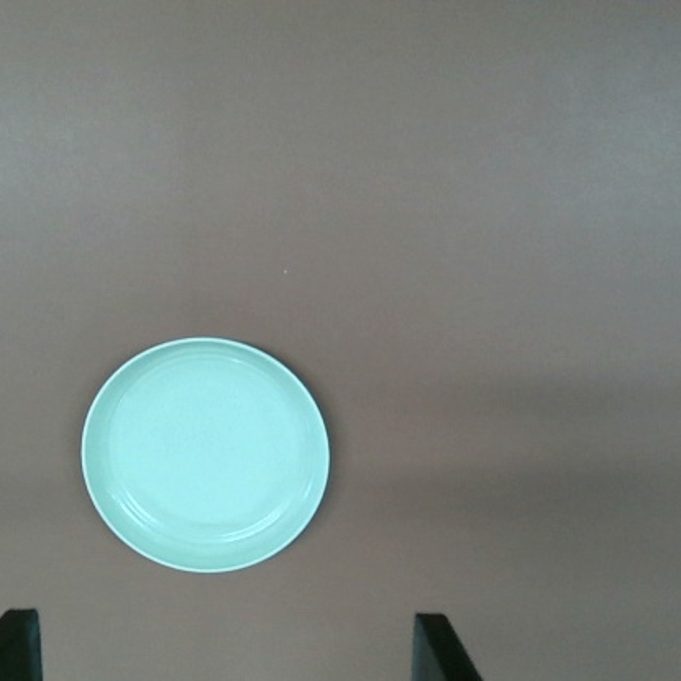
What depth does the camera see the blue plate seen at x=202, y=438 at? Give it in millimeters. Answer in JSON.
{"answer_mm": 528}
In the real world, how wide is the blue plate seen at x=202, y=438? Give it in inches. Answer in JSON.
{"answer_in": 7.8}
